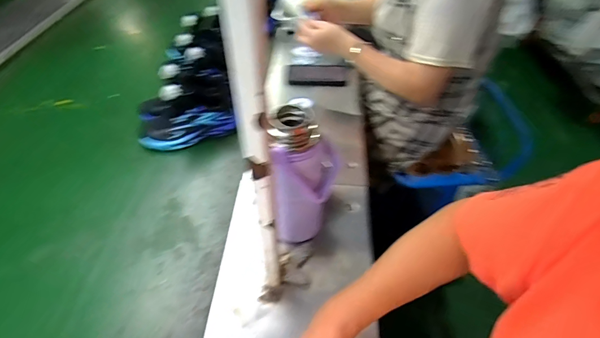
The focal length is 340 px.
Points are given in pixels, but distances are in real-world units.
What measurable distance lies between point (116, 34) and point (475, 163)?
1133 mm

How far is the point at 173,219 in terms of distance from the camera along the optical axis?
625 mm

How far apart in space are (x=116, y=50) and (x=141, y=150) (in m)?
0.507

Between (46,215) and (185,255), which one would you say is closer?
(185,255)

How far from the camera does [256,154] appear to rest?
0.321 meters

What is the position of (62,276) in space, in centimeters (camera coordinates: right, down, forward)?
(-39.0, 17.7, 56.3)

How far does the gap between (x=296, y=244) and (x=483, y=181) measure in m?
0.592

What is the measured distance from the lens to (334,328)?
334mm

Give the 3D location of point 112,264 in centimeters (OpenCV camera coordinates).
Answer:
(-31.0, 15.7, 56.7)

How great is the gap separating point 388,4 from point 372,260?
21.13 inches

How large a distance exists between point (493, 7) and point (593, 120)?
1628 mm

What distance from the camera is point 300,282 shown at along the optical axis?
0.526m

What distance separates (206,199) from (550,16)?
222.0 cm

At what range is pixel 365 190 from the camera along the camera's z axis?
65.3 centimetres

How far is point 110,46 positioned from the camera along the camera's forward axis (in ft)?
3.523

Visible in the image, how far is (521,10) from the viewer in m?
1.335

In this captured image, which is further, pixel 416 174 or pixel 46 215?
pixel 416 174

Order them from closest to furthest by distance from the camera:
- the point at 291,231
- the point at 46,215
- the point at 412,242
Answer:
the point at 412,242 < the point at 291,231 < the point at 46,215

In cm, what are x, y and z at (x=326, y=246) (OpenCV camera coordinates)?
(4.4, 12.7, 56.5)

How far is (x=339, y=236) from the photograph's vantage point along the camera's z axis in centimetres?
57.9

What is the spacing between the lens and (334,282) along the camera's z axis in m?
0.531

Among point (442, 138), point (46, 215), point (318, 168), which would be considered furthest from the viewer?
point (442, 138)
